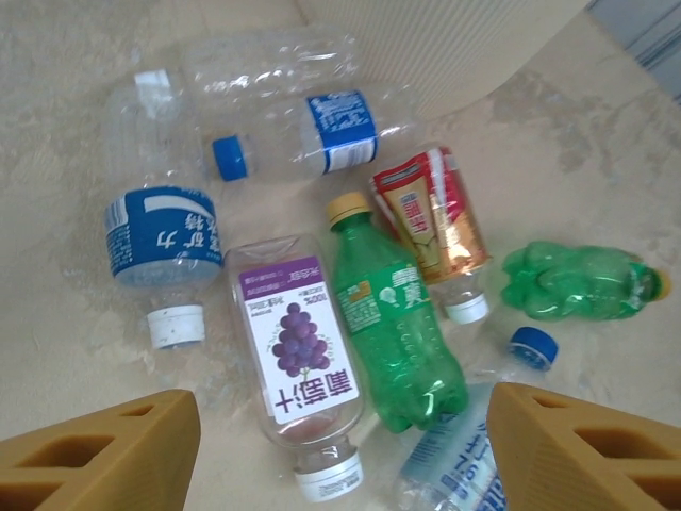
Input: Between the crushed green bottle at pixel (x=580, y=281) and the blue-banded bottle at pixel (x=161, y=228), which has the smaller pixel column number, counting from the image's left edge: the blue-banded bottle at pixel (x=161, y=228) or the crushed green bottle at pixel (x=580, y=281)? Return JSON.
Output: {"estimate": "the blue-banded bottle"}
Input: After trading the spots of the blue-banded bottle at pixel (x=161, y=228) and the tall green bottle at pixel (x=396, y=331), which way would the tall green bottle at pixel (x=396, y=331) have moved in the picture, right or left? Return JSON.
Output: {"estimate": "left"}
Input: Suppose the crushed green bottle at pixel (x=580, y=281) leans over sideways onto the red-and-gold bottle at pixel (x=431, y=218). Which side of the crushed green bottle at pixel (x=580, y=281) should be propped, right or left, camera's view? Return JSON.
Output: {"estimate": "left"}
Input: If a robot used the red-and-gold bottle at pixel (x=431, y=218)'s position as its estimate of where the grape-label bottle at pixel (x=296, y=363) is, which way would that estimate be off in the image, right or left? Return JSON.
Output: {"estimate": "right"}
